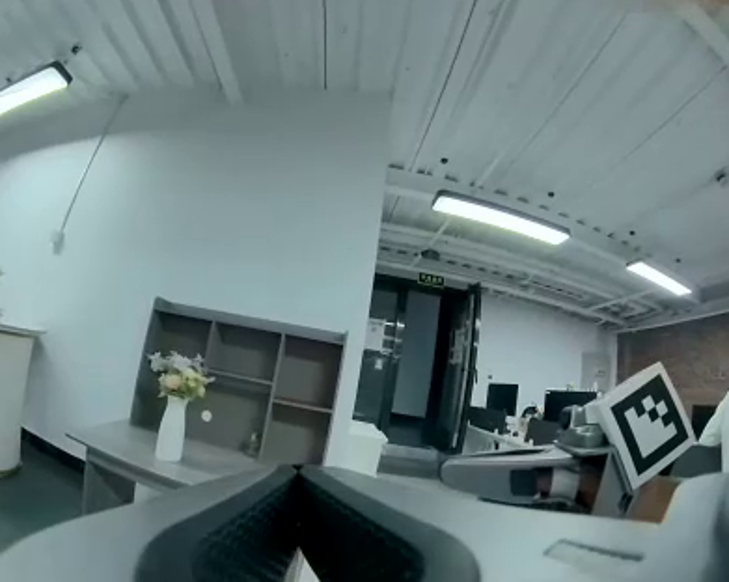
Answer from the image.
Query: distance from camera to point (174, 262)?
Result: It's about 3.9ft away.
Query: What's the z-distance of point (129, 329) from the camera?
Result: Estimated at 3.5ft.
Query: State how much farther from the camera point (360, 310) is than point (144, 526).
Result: Roughly 4.0ft.
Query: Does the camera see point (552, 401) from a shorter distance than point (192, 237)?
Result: no
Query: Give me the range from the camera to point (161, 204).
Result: Its depth is about 4.2ft.
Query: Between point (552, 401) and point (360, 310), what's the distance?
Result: The distance is about 7.4ft.
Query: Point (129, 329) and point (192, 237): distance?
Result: Looks like 1.9ft.
